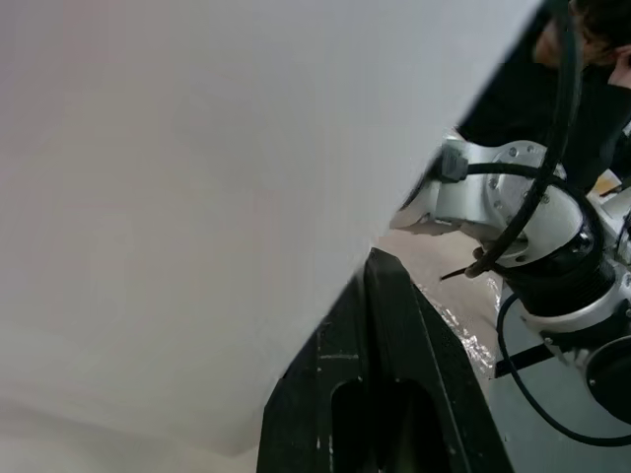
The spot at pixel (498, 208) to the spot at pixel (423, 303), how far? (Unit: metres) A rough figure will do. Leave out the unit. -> 0.15
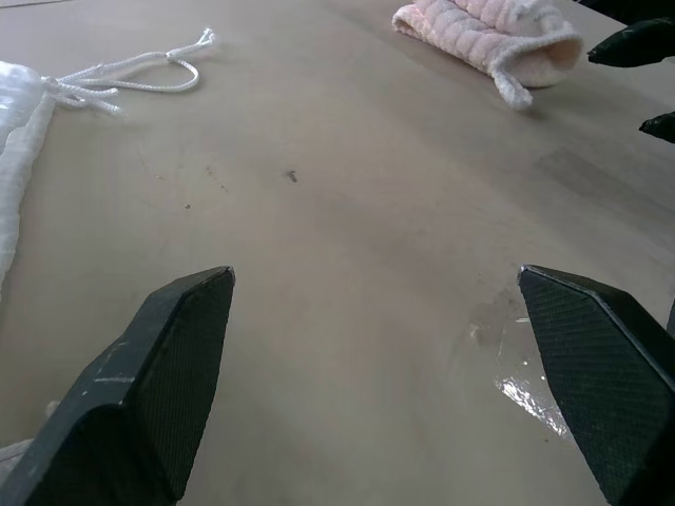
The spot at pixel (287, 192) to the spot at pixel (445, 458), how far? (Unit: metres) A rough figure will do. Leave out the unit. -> 0.12
